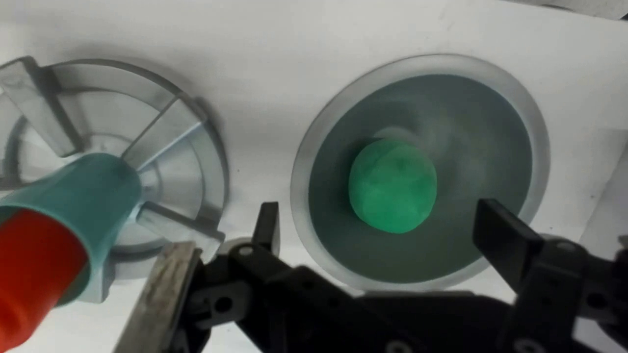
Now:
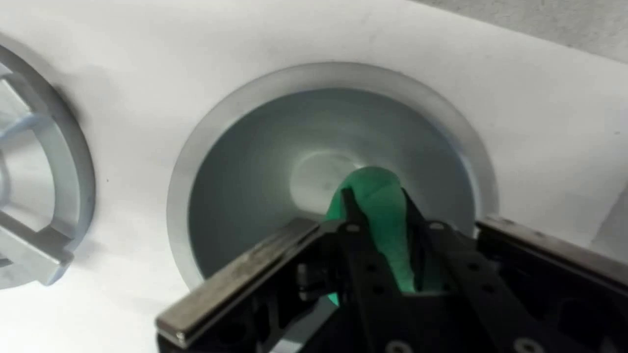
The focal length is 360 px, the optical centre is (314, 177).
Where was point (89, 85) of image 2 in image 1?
[220, 95]
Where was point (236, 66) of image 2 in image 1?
[341, 66]
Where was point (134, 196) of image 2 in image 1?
[258, 182]
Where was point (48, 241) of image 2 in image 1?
[205, 226]
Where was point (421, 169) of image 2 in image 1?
[489, 130]
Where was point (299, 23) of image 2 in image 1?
[390, 26]
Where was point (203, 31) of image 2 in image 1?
[314, 41]
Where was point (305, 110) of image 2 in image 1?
[398, 94]
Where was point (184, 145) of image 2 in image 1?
[302, 134]
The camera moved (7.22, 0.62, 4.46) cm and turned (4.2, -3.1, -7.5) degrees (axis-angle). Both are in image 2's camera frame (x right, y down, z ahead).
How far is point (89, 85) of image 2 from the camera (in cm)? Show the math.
Same point in image 1: (220, 95)
Lens distortion: small
With the camera's turn undone = (220, 95) rotated by (-4.2, 3.1, 7.5) degrees = (251, 113)
Parallax in x = 251 − 89 = 162 px
Pixels from centre = 251 − 314 = -63 px
Depth = (focal length × move right − pixels from centre × move ahead) ÷ parallax = (360 × 7.22 − (-63) × 4.46) ÷ 162 = (2599.2 − (-280.98)) ÷ 162 = 2880.18 ÷ 162 = 17.8 cm
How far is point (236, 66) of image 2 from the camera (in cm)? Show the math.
Same point in image 1: (341, 66)
Lens distortion: small
With the camera's turn undone = (341, 66) rotated by (-4.2, 3.1, 7.5) degrees = (372, 99)
Parallax in x = 372 − 236 = 136 px
Pixels from centre = 372 − 314 = 58 px
Depth = (focal length × move right − pixels from centre × move ahead) ÷ parallax = (360 × 7.22 − 58 × 4.46) ÷ 136 = (2599.2 − 258.68) ÷ 136 = 2340.52 ÷ 136 = 17.2 cm
